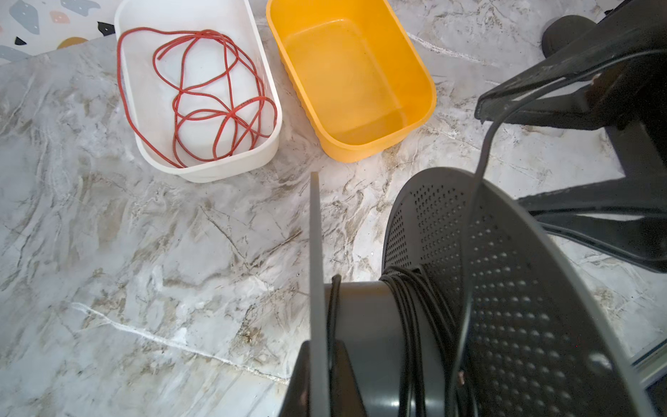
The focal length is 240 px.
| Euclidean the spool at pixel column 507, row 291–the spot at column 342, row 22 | 44 centimeters |
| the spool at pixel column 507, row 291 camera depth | 8 centimeters |
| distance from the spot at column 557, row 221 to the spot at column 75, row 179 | 48 centimeters |
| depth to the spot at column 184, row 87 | 35 centimeters |
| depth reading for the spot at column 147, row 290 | 28 centimeters |
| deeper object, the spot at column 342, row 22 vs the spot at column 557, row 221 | The spot at column 342, row 22 |
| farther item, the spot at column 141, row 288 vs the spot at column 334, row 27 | The spot at column 334, row 27 |
